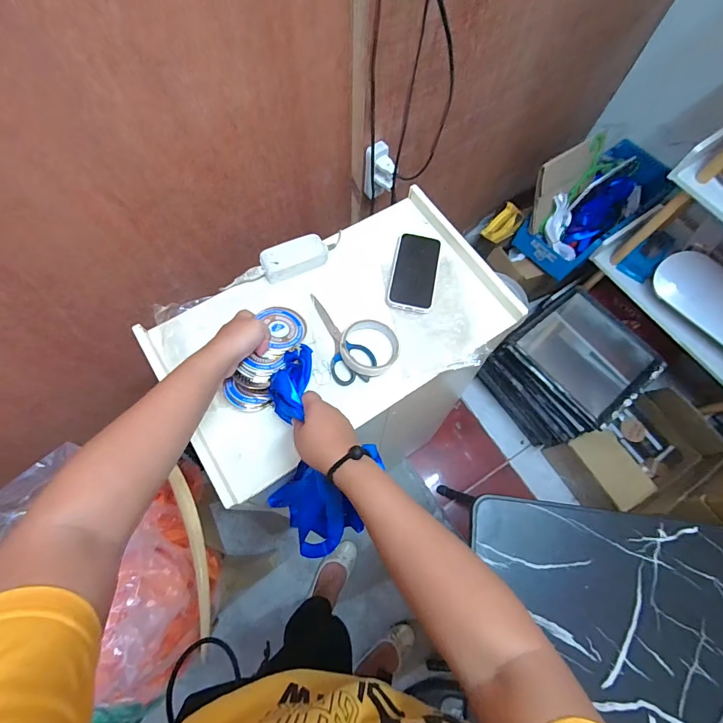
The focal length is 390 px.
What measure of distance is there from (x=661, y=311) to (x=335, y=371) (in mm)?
1131

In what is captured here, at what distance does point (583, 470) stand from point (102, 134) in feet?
4.592

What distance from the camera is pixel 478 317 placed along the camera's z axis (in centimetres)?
62.3

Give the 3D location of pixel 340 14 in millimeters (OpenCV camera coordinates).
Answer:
(-30, -502, 571)

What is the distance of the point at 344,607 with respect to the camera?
1177 mm

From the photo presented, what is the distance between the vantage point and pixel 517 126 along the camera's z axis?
3.408ft

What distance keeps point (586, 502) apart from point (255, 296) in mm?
1263

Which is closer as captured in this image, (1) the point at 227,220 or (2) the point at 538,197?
(1) the point at 227,220

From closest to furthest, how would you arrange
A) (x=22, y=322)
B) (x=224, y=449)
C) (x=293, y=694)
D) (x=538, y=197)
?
(x=293, y=694)
(x=224, y=449)
(x=22, y=322)
(x=538, y=197)

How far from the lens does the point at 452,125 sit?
33.60 inches

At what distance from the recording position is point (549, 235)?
118.6 centimetres

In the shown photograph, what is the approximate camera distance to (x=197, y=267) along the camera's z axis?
786 millimetres

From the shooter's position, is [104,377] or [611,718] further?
[104,377]

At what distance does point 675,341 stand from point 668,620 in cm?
92.3

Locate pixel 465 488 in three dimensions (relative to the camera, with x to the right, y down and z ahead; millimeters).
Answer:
(370, 453, 1408)

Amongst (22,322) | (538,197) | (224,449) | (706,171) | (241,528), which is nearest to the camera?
(224,449)

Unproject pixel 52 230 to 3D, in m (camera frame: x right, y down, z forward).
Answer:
(-0.438, -0.185, 0.560)

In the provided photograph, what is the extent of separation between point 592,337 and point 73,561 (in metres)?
1.447

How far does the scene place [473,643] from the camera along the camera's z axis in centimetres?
31.6

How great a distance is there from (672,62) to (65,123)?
143.8 cm

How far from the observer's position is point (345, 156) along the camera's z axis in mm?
799

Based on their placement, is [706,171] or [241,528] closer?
[706,171]

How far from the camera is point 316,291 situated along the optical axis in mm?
640
